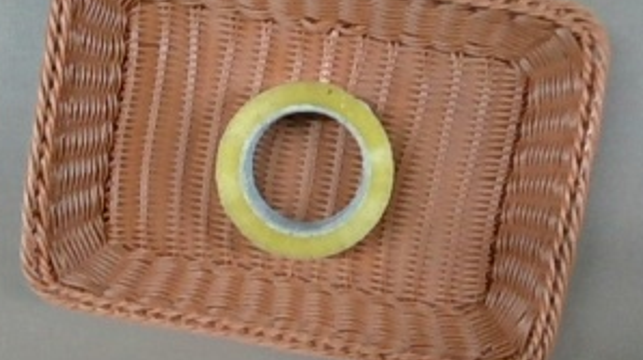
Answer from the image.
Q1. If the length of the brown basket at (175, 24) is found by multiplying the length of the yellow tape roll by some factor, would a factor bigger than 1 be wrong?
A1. no

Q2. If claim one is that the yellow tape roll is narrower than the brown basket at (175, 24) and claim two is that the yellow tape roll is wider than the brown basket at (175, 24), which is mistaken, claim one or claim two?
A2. claim two

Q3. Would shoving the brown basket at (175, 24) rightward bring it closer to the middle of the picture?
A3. yes

